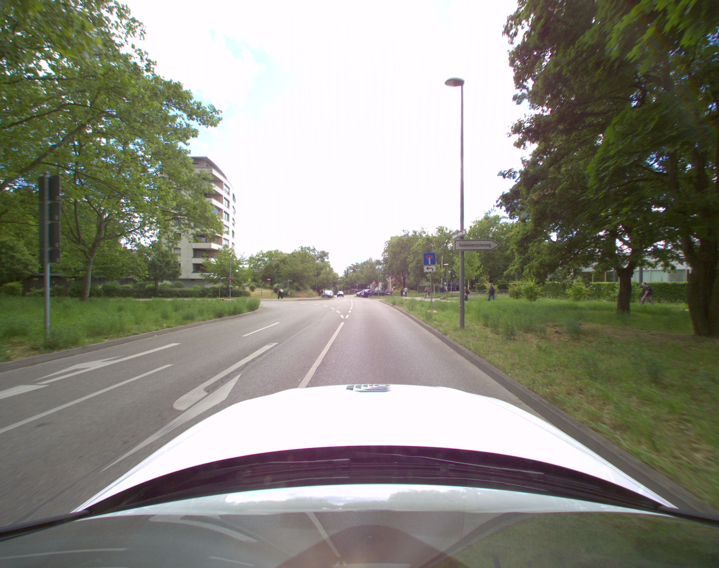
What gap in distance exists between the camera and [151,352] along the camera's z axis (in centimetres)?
625

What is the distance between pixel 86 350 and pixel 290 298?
107 feet

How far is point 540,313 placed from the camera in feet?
31.5

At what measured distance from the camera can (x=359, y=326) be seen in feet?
33.6

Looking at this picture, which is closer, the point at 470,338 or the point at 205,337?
the point at 470,338

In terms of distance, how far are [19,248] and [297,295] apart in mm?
30557

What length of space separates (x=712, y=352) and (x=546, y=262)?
13.9 feet

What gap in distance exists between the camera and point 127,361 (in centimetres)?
553

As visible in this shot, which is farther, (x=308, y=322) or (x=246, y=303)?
(x=246, y=303)

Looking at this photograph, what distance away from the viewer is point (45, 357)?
5.63 metres

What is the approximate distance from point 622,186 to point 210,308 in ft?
50.4

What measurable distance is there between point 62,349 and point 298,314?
962cm

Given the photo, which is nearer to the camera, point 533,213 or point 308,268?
point 533,213

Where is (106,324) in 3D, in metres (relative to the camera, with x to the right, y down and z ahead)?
(-7.19, 1.15, 7.49)

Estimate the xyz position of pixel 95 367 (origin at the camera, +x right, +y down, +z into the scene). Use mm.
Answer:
(-5215, 1622, 5205)

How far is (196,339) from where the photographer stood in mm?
7867

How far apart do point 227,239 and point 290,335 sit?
5562cm

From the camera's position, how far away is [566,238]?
822 cm

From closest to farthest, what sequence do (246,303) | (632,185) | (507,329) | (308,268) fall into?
1. (632,185)
2. (507,329)
3. (246,303)
4. (308,268)

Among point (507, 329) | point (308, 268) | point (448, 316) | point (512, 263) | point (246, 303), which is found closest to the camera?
point (507, 329)

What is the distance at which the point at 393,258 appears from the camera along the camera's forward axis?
7373 centimetres

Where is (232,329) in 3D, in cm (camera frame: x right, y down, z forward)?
(-473, 165, 963)

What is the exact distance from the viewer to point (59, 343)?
20.1 ft
